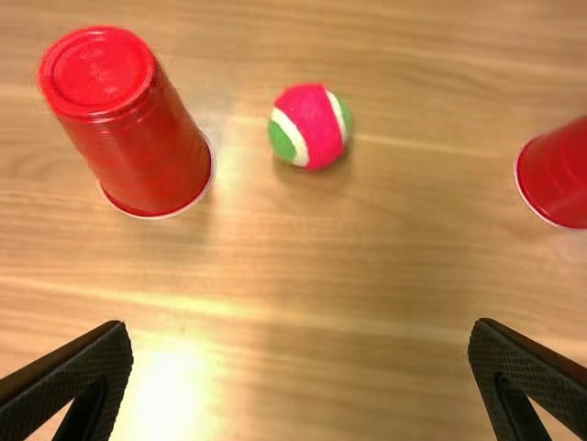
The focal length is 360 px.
- the depth at the surface at x=315, y=202?
- ~30.0 cm
- distance from camera to the surface at x=346, y=386?
- ~25.6 cm
- In three-dimensional space, how far apart are the surface at x=87, y=299 and the surface at x=346, y=386?
- ~19.9 cm
- Relative to the camera, is the surface at x=509, y=318 farther off than the surface at x=198, y=412? (yes/no)
- Yes
- distance camera the surface at x=446, y=271
- ~29.0 cm
- Judging from the image, how far is the surface at x=315, y=202 from the surface at x=198, y=412?
- ~17.7 cm
- depth from camera for the surface at x=87, y=299
- ~26.2 cm
- If I'm looking through this camera, how far away is the surface at x=129, y=196?
- ~25.9 cm
